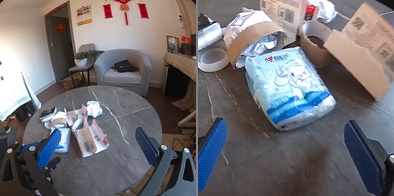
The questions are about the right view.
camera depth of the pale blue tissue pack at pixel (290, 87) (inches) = 5.2
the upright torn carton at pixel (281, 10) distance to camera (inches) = 7.6
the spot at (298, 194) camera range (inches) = 4.1
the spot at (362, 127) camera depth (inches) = 5.5
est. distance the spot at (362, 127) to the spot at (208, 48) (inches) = 6.8
